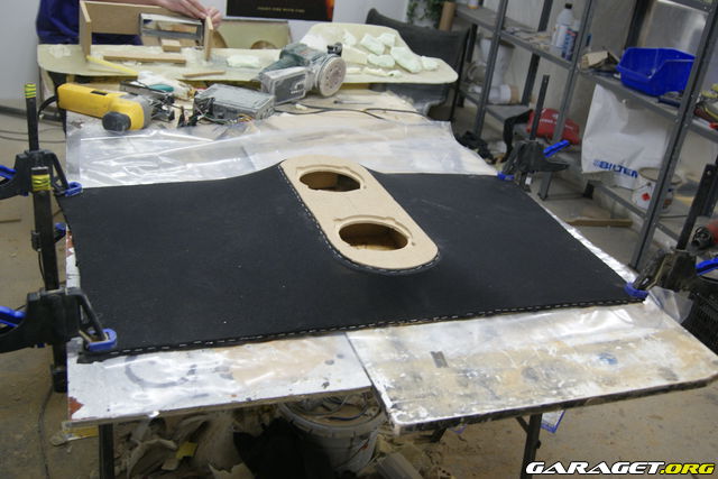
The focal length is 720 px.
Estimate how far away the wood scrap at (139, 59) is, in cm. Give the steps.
Edges: (102, 55), (185, 59)
Physical size across the view ≈ 24.5 cm
Apparent size = √((185 - 102)² + (59 - 55)²) = 83 px
Distance from the camera = focal length · physical size / apparent size = 720 · 24.5 / 83 = 212.5 cm
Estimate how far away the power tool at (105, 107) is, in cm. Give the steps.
Edges: (57, 100), (152, 118)
Physical size across the view ≈ 24.6 cm
Apparent size = √((152 - 57)² + (118 - 100)²) = 97 px
Distance from the camera = focal length · physical size / apparent size = 720 · 24.6 / 97 = 182.6 cm
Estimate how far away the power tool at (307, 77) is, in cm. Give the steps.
Edges: (258, 78), (346, 65)
Physical size across the view ≈ 28.0 cm
Apparent size = √((346 - 258)² + (78 - 65)²) = 89 px
Distance from the camera = focal length · physical size / apparent size = 720 · 28.0 / 89 = 226.5 cm
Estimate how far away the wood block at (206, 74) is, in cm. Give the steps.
Edges: (181, 76), (225, 72)
Physical size across the view ≈ 12.4 cm
Apparent size = √((225 - 181)² + (76 - 72)²) = 44 px
Distance from the camera = focal length · physical size / apparent size = 720 · 12.4 / 44 = 202.9 cm
